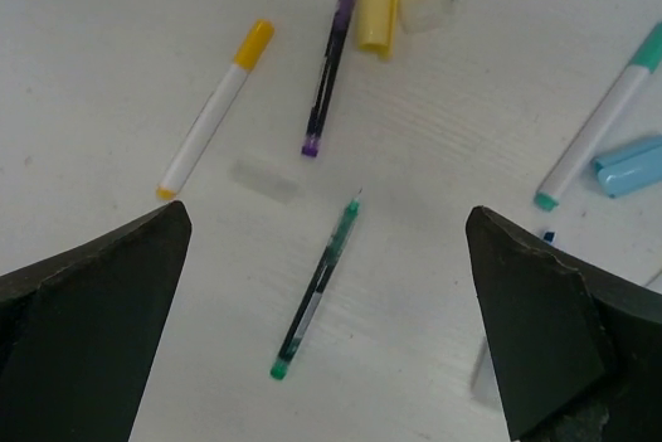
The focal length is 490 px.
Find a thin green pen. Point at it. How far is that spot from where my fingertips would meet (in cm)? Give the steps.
Where the fingertips would meet: pixel (326, 217), depth ≈ 14.9 cm
Thin green pen: pixel (340, 236), depth ≈ 28.7 cm
Forward = object depth − fingertip depth = 28.7 − 14.9 = 13.8 cm
Right of the fingertips ≈ 0.2 cm
Down from the fingertips ≈ 2.6 cm
Straight-line distance = √(forward² + right² + down²) = √(13.8² + 0.2² + 2.6²) = 14.0 cm
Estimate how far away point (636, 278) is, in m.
0.275
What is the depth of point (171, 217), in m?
0.137
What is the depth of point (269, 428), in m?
0.299
